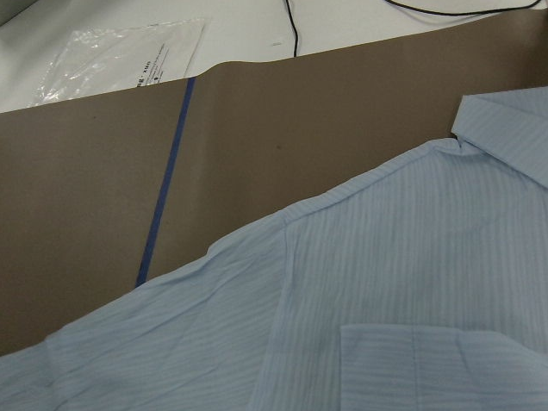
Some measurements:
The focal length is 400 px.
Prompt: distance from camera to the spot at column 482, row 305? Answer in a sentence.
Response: The camera sees the spot at column 482, row 305 at a depth of 26.5cm.

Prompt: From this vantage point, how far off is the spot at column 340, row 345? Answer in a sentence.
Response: The depth of the spot at column 340, row 345 is 28.2cm.

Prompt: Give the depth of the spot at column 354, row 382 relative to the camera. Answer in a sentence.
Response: From the viewpoint of this photo, the spot at column 354, row 382 is 26.6cm away.

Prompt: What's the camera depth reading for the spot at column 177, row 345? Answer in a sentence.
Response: The estimated depth of the spot at column 177, row 345 from the camera is 32.3cm.

